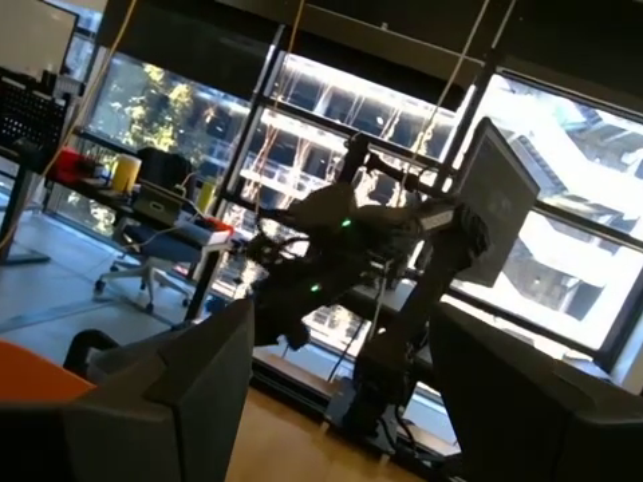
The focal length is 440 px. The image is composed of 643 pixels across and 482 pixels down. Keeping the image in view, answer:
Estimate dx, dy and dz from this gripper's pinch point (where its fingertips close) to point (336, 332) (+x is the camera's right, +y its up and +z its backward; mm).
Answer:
(113, -699, -3287)

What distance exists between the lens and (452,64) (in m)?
3.272

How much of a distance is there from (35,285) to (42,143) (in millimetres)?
993

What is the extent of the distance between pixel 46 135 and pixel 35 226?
1848 millimetres

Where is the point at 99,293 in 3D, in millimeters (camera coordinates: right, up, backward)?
(-1525, -364, -2902)

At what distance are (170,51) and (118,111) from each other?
73.2 cm

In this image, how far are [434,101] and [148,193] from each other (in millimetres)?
2336

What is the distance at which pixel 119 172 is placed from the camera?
2307 mm

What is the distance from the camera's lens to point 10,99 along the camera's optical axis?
214.1 cm

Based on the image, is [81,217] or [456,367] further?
[81,217]

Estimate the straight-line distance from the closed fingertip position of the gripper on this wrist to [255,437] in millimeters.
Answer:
576

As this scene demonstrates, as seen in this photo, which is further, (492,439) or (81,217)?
(81,217)

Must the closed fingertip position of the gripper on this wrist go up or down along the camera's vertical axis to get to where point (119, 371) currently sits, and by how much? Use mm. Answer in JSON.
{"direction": "down", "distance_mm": 158}

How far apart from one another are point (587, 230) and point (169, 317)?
3.191 m

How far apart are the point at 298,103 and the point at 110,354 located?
3341 millimetres

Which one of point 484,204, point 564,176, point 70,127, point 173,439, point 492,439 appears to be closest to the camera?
point 173,439

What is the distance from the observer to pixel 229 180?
3711 millimetres

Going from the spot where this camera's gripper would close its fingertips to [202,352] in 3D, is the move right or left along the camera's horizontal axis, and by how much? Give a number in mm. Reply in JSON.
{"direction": "left", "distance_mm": 26}

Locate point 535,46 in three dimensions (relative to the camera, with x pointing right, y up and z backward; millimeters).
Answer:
(1523, 1391, -3141)

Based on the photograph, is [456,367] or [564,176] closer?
[456,367]

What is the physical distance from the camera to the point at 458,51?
126.14 inches

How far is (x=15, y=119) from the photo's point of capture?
7.057 feet

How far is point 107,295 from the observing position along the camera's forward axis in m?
2.932

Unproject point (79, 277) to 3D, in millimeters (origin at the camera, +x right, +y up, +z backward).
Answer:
(-1725, -263, -3004)

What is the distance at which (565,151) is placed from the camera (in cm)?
336.2

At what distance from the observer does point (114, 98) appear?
151.07 inches

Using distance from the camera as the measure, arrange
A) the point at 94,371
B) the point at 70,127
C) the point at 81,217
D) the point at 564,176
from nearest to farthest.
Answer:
the point at 94,371, the point at 70,127, the point at 564,176, the point at 81,217
